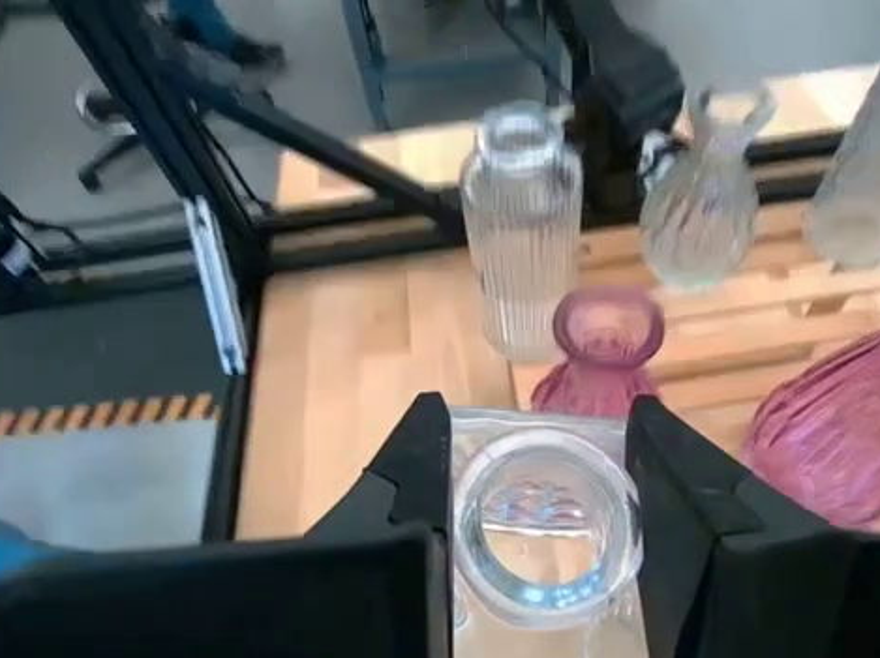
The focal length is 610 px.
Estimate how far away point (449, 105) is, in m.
2.118
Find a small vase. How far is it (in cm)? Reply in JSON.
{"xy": [702, 199], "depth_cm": 29.8}
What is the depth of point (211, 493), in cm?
49.1
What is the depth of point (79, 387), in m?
0.576
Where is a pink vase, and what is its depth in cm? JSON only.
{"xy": [852, 424], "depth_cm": 23.0}
